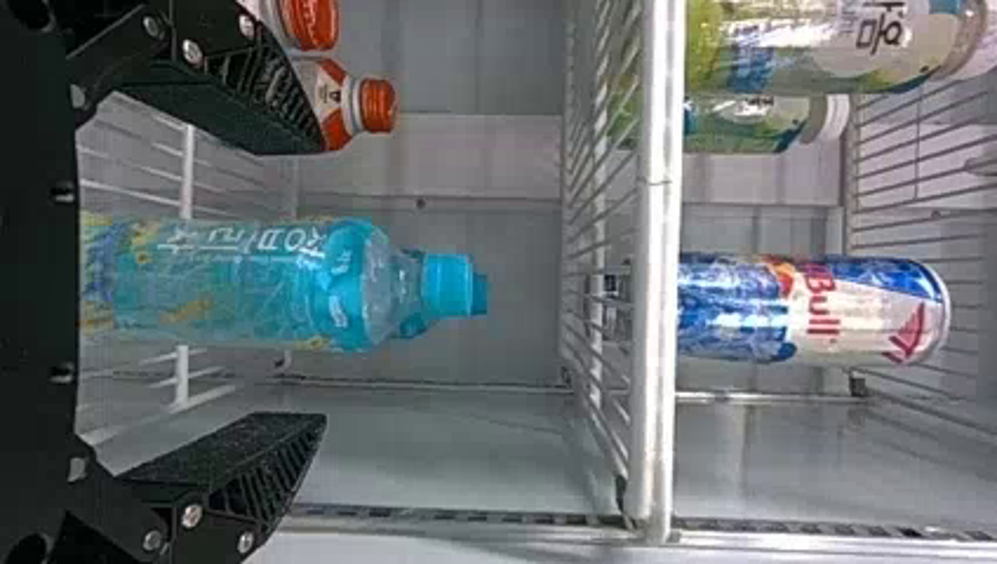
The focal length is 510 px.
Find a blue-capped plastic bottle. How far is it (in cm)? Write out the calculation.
Location: (306, 285)
Edges: (283, 346), (284, 223)
Span in the image = √((284 - 283)² + (346 - 223)²) = 123 px
True span ≈ 5.5 cm
Depth = focal length × true span / span in the image = 510 × 5.5 / 123 = 22.8 cm
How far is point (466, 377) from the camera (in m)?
0.53
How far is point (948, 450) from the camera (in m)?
0.34
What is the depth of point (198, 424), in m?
0.35
